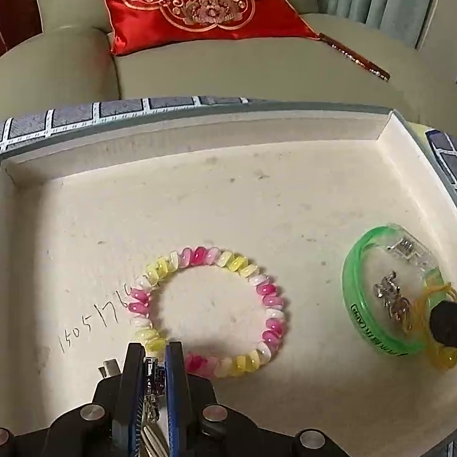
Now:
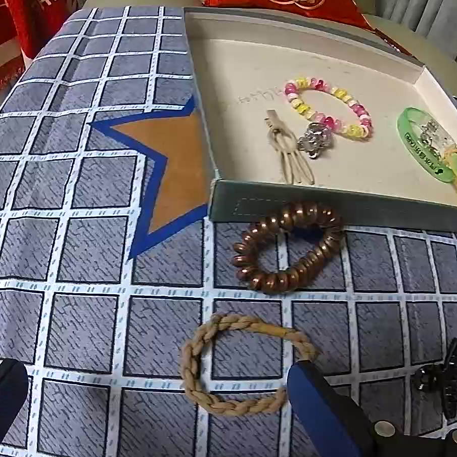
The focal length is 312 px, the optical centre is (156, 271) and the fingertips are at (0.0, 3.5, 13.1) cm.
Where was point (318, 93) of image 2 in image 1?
[198, 274]
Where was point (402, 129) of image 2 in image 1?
[349, 292]
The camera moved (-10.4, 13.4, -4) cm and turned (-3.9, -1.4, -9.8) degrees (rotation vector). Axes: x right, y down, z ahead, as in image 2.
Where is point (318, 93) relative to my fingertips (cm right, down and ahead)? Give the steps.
Match in image 1: (198, 274)
Lens distortion: too large to triangulate
Depth by eye ≈ 19.5 cm
Right of the camera ≈ 12.9 cm
Down from the camera ≈ -14.2 cm
From the fingertips = (right, down, depth) - fingertips = (12.9, -14.2, 19.5) - (0.0, 3.5, 13.1) = (12.9, -17.7, 6.4) cm
Would closing now pinch that exact spot? no
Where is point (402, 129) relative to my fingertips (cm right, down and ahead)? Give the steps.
Match in image 1: (349, 292)
Lens distortion: too large to triangulate
Depth by eye ≈ 17.8 cm
Right of the camera ≈ 20.4 cm
Down from the camera ≈ -11.8 cm
From the fingertips = (right, down, depth) - fingertips = (20.4, -11.8, 17.8) - (0.0, 3.5, 13.1) = (20.4, -15.3, 4.7) cm
Would closing now pinch that exact spot? no
